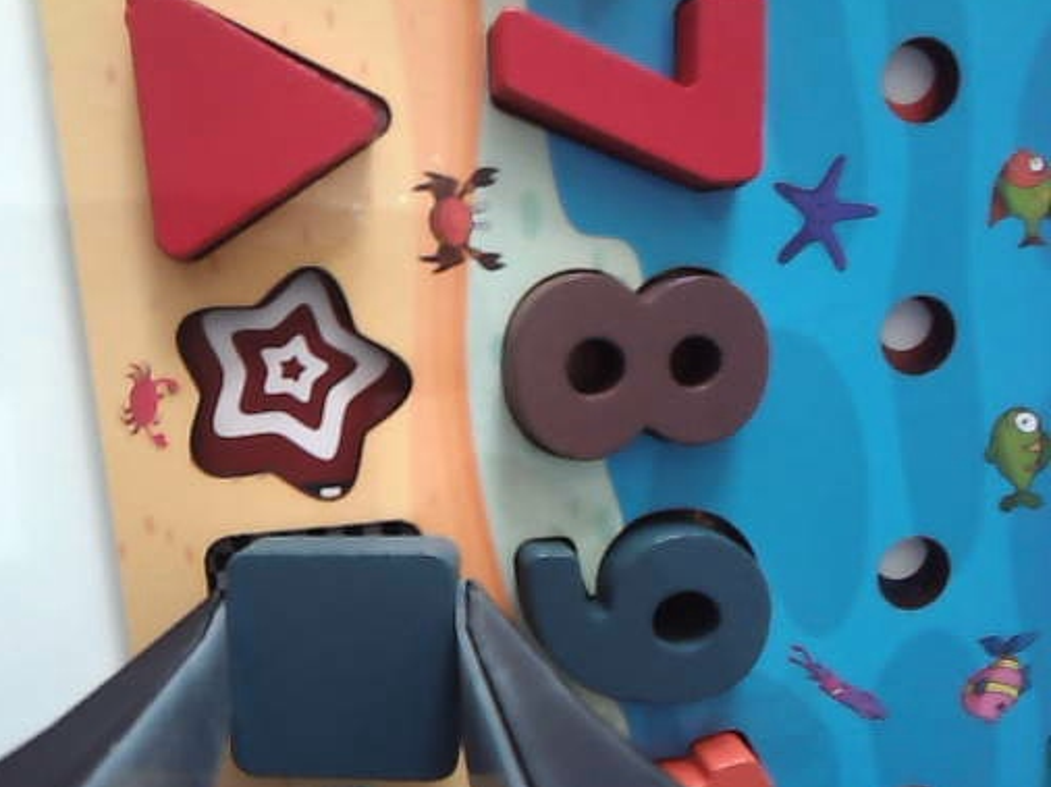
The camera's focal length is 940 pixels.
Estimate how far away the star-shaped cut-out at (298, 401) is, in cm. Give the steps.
Physical span: about 3.3 cm
Opposite edges: (284, 277), (310, 496)
Span in the image = sqrt((310 - 284)^2 + (496 - 277)^2) = 221 px
Depth = focal length * physical span / span in the image = 940 * 3.3 / 221 = 14.0 cm
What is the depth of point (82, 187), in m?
0.132
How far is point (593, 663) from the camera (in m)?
0.143
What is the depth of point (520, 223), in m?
0.138
